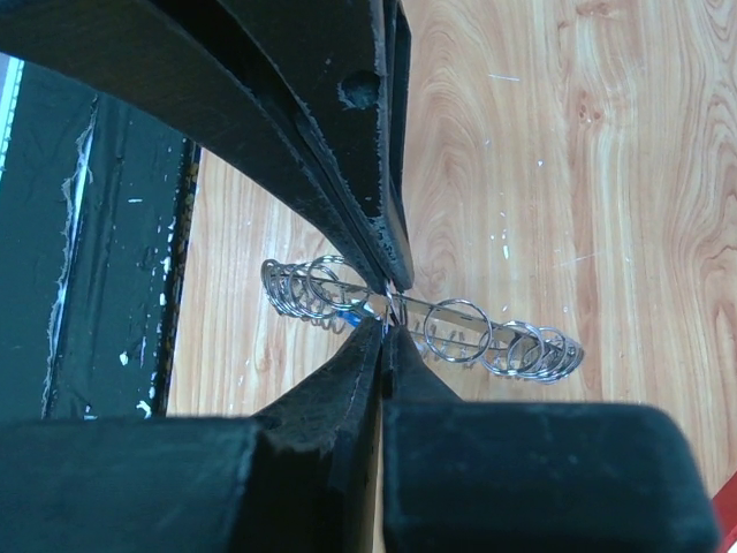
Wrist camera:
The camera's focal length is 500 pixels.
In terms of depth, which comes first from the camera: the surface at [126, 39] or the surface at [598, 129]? surface at [126, 39]
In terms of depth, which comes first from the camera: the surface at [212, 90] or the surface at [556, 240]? surface at [212, 90]
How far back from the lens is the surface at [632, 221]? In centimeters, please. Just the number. 32.7
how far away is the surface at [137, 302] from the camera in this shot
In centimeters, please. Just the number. 32.8
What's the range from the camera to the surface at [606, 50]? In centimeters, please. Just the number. 35.6
